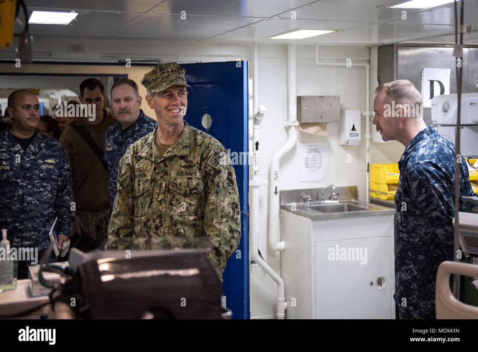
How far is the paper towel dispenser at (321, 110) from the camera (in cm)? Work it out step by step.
Endpoints: (297, 109), (340, 109)
Actual span ≈ 39.5 cm
Apparent span = 340 − 297 = 43 px
Focal length ≈ 460 px
Distance from the camera = focal length × actual span / apparent span = 460 × 39.5 / 43 = 422.6 cm
